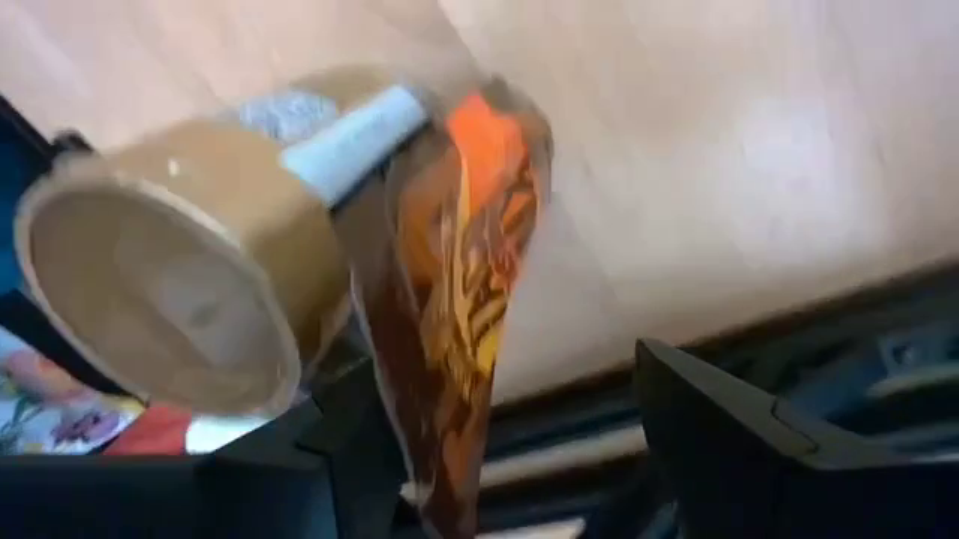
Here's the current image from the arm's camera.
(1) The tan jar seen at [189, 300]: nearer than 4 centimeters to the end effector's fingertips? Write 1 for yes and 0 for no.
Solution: 0
